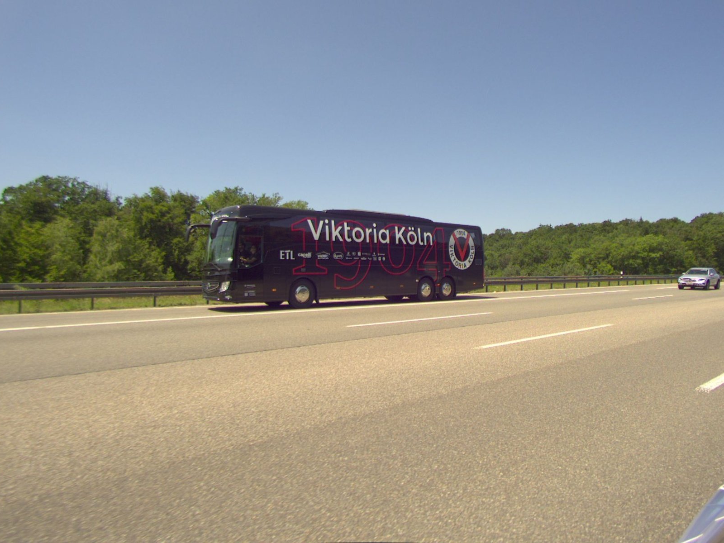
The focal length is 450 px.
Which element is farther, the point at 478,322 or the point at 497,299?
the point at 497,299

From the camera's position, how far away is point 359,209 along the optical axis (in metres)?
17.7

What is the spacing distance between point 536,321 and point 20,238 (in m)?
48.9

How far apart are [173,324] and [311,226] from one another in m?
6.29

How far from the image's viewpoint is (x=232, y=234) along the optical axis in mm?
16685

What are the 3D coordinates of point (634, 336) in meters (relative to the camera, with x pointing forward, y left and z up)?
(9.82, -6.05, -1.38)

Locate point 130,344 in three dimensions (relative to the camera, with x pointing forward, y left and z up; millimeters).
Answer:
(8369, 4252, -1289)

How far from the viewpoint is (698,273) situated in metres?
32.9

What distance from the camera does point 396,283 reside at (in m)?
18.2

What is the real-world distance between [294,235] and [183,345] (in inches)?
401

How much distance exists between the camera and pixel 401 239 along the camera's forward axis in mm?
18419

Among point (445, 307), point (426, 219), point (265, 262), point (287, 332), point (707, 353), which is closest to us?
point (707, 353)

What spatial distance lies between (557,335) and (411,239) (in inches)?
382

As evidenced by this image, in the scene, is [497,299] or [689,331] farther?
[497,299]

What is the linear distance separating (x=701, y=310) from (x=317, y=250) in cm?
1413

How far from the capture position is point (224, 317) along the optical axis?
12803 mm

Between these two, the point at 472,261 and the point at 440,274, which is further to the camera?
the point at 472,261

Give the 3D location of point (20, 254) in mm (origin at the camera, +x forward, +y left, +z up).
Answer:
(41962, 31247, 1463)

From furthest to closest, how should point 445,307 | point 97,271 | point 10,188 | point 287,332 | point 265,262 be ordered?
1. point 10,188
2. point 97,271
3. point 445,307
4. point 265,262
5. point 287,332

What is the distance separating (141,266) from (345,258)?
67.5 m

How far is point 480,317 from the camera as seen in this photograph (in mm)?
13300

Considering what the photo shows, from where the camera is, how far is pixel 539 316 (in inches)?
534

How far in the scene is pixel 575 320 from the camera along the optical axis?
41.6 ft
